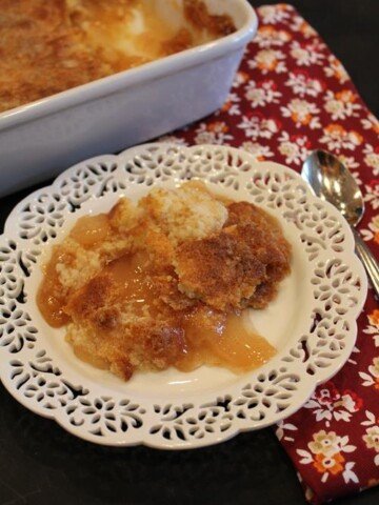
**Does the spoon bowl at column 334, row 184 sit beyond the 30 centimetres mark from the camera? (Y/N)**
Y

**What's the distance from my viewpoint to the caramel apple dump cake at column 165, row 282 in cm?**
51.5

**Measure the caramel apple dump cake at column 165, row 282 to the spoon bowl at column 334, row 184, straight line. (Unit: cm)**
14.9

